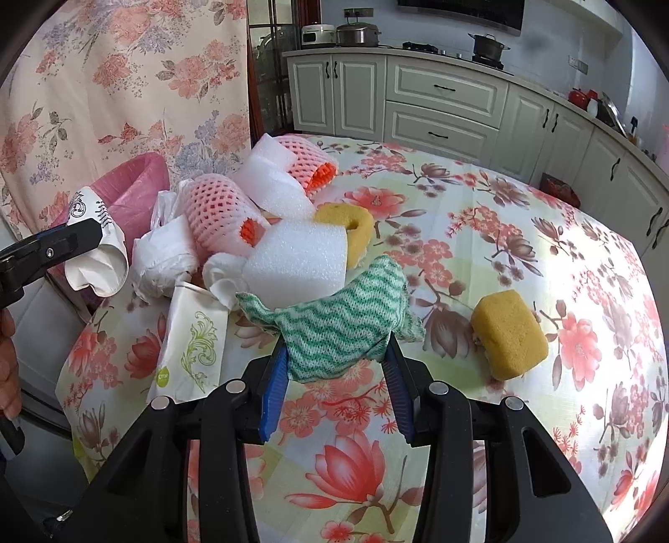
In this photo, of the green wavy cloth @ [335, 330] and the point at [435, 120], the one closer to the camera is the green wavy cloth @ [335, 330].
Of the point at [291, 226] and the point at [357, 235], the one farther from the camera is the point at [357, 235].
The vector from the point at [507, 183] to the point at [305, 374] has a length of 42.8 cm.
From the lens, the point at [305, 374] is about 10.4 cm away.
In the real scene, the green wavy cloth @ [335, 330] and the point at [291, 226] are separated by 9.6 cm, point to point.
